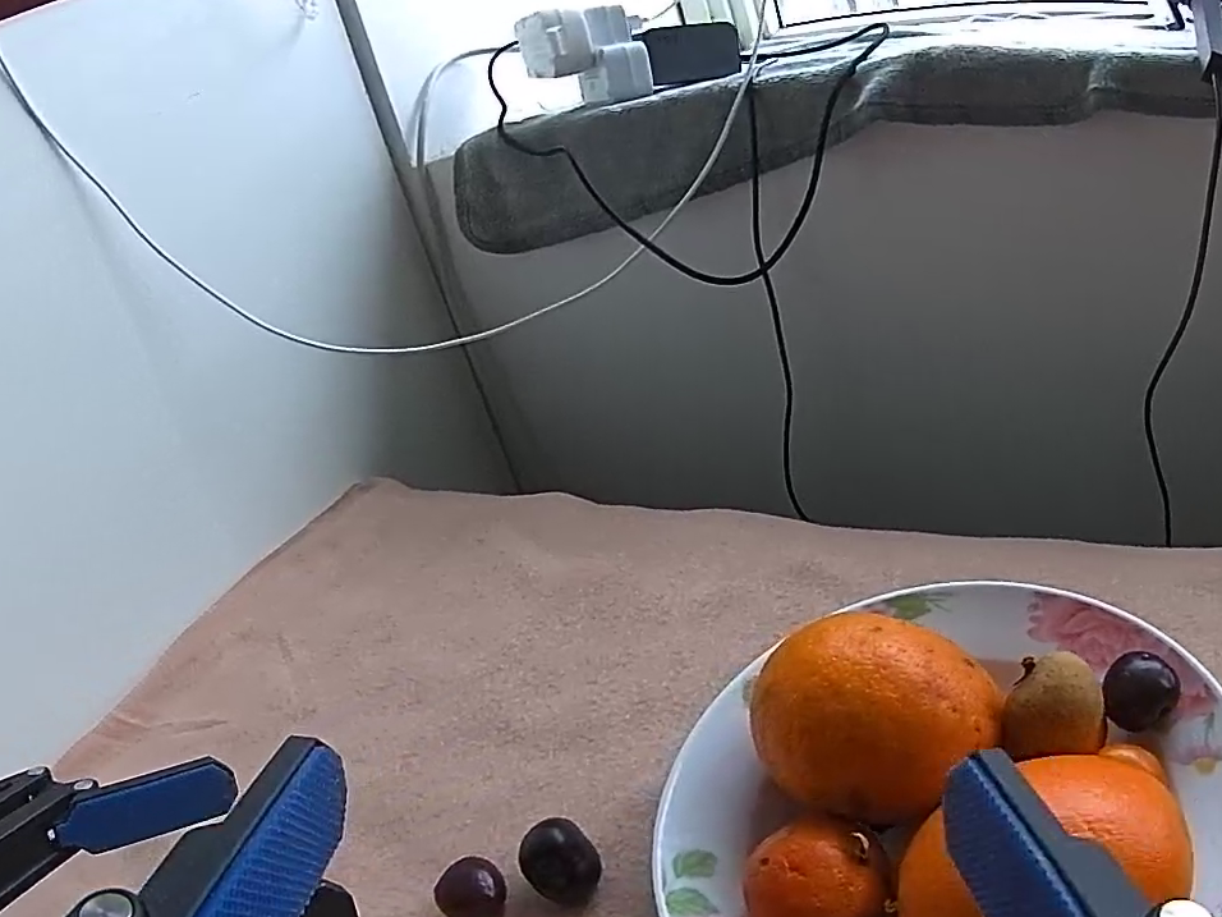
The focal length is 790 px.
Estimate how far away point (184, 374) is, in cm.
40.4
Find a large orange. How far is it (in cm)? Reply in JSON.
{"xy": [863, 705], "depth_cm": 18.5}
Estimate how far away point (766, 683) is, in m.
0.209
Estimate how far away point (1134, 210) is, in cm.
31.6
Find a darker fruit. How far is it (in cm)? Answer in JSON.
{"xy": [1140, 687], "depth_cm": 19.2}
